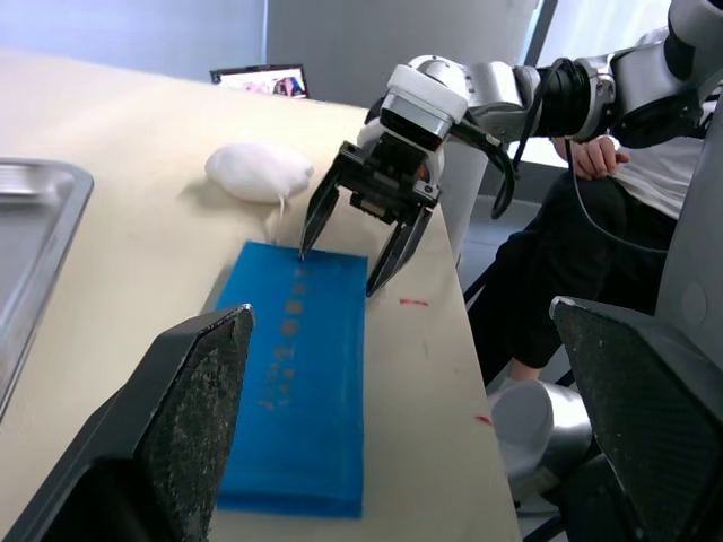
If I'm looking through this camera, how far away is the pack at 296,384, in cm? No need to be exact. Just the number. 21
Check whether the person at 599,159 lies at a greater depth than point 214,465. yes
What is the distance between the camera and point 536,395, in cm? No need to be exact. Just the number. 39
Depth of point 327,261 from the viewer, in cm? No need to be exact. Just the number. 30
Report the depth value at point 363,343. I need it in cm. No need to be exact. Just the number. 24
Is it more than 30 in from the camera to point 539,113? no
